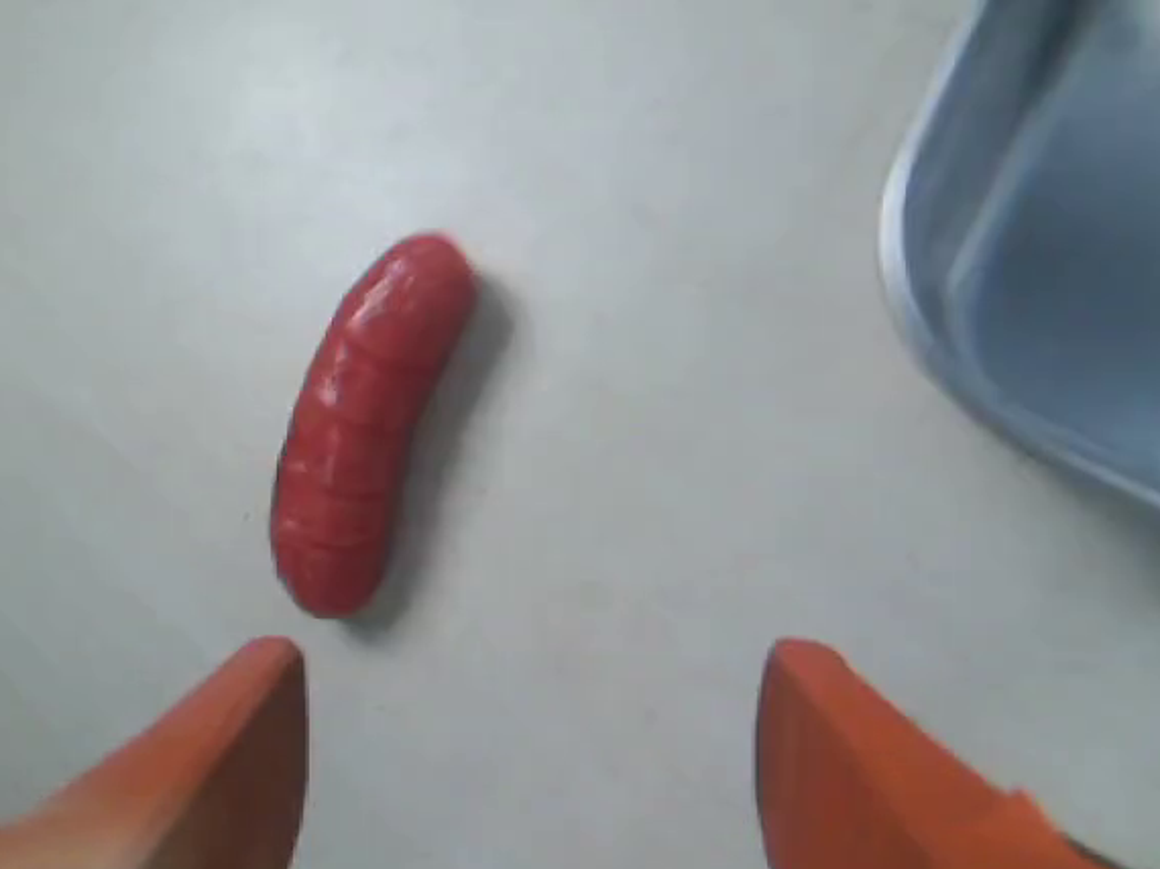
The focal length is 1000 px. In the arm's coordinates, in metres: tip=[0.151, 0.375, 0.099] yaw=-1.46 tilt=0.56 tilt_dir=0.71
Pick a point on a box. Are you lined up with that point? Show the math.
Box: pixel (1065, 245)
Going straight down, the gripper lands at: (694, 668)
Gap right in the picture ≈ 0.078 m
Gap up in the picture ≈ 0.091 m
Picture right, in the arm's axes = (cos(yaw), sin(yaw)) = (cos(-1.46), sin(-1.46)) = (0.111, -0.994)
Picture up, in the arm's axes = (-sin(yaw), cos(yaw)) = (0.994, 0.111)
Move = gap right * picture right + gap up * picture up = 0.078 * (0.111, -0.994) + 0.091 * (0.994, 0.111) = (0.099, -0.067) m
New position = tip + move = (0.151, 0.375) + (0.099, -0.067) = (0.250, 0.308) m
Distance to move = sqrt(0.099^2 + (-0.067)^2) = 0.120 m
Lined up (within 0.02 m)? 0.120 >= 0.02, so no
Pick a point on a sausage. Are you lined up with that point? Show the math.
Sausage: pixel (369, 424)
Going straight down, the gripper lands at: (694, 668)
Gap right in the picture ≈ -0.071 m
Gap up in the picture ≈ 0.053 m
Picture right, in the arm's axes = (cos(yaw), sin(yaw)) = (cos(-1.46), sin(-1.46)) = (0.111, -0.994)
Picture up, in the arm's axes = (-sin(yaw), cos(yaw)) = (0.994, 0.111)
Move = gap right * picture right + gap up * picture up = -0.071 * (0.111, -0.994) + 0.053 * (0.994, 0.111) = (0.045, 0.076) m
New position = tip + move = (0.151, 0.375) + (0.045, 0.076) = (0.196, 0.451) m
Distance to move = sqrt(0.045^2 + 0.076^2) = 0.088 m
Lined up (within 0.02 m)? 0.088 >= 0.02, so no
